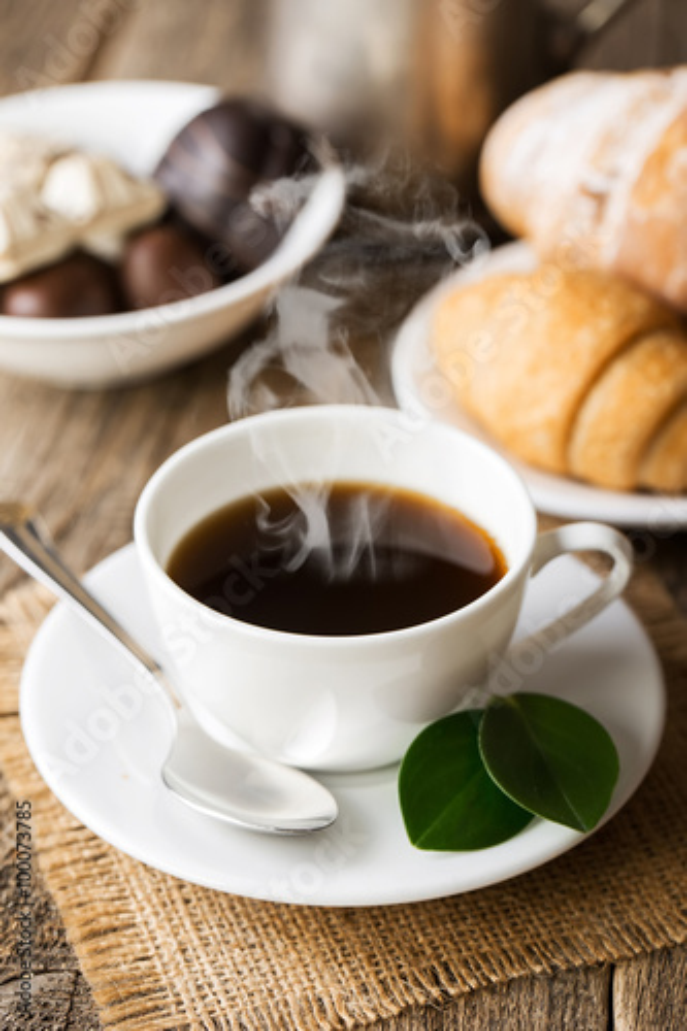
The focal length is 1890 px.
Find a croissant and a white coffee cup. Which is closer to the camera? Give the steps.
Croissant: at (572, 374), depth ≈ 53.2 cm
White coffee cup: at (370, 667), depth ≈ 40.1 cm
Comparison: 40.1 < 53.2
Answer: white coffee cup
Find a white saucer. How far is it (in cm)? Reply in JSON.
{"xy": [368, 825], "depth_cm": 41.2}
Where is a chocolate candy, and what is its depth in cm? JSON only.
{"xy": [230, 172], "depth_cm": 60.6}
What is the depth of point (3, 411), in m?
0.592
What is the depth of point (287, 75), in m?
0.638
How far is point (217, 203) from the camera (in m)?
0.605
